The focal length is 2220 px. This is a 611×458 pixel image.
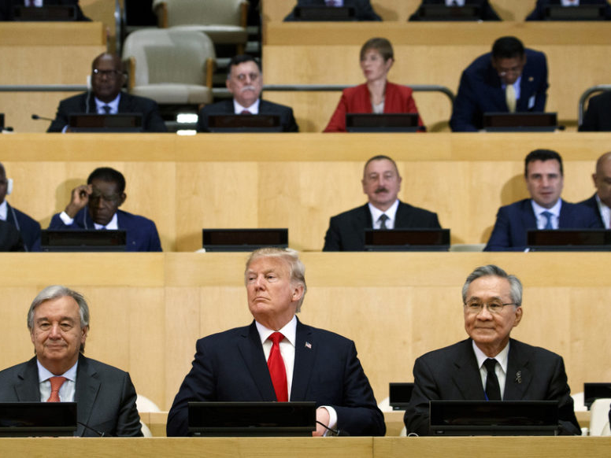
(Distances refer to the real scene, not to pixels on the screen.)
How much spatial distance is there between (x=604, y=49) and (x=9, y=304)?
688 centimetres

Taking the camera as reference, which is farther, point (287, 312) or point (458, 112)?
point (458, 112)

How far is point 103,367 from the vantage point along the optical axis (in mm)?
6504

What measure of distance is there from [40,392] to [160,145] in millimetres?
5481

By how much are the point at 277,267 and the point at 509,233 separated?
398 centimetres

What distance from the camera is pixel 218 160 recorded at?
11854mm

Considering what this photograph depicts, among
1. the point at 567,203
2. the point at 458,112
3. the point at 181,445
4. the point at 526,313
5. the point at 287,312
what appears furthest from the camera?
the point at 458,112

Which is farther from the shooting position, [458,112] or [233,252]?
[458,112]

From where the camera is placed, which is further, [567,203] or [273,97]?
[273,97]

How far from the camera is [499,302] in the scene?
6239 millimetres

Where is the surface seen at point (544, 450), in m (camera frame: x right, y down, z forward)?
(0.53, 0.49, 4.93)

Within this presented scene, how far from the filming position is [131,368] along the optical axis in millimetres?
8632

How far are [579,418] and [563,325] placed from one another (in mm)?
1156

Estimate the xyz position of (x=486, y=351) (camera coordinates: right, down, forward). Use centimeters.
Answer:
(52, 35, 635)

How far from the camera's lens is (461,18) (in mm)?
15110

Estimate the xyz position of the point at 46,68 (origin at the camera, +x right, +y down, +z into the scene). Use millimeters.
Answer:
(-1742, -1076, 14883)

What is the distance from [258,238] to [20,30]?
19.7 feet

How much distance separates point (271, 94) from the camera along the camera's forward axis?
14.5 metres

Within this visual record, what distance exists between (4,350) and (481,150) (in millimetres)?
4024

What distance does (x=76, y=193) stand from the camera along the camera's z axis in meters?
10.6

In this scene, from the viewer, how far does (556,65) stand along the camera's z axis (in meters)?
14.6

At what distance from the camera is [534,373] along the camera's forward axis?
6.26 meters

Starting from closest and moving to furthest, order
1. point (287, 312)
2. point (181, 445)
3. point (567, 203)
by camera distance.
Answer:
point (181, 445)
point (287, 312)
point (567, 203)
